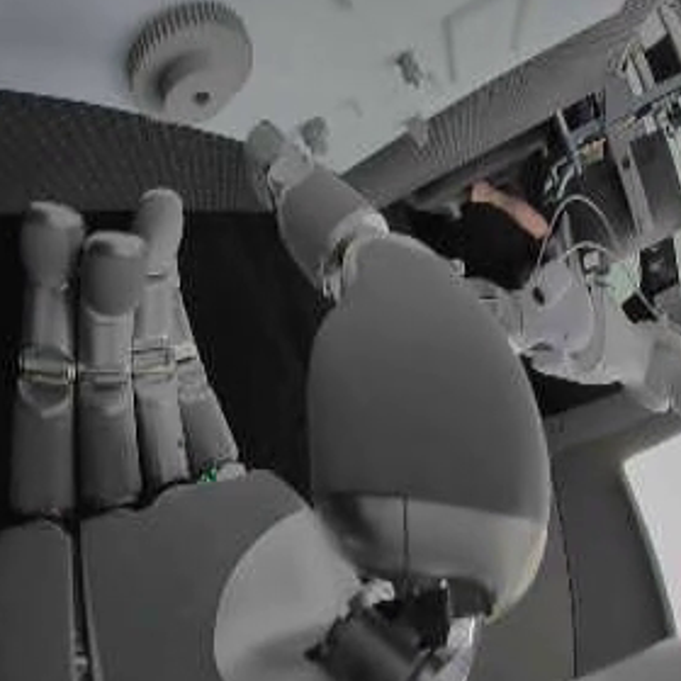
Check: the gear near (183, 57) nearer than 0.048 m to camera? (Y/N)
N
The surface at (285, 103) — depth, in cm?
20.0 cm
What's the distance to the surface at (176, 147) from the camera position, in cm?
18.6 cm
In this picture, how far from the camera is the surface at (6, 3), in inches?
1.6 in
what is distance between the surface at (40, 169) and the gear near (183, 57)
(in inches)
4.5 in
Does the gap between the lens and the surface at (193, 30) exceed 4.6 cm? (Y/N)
Y
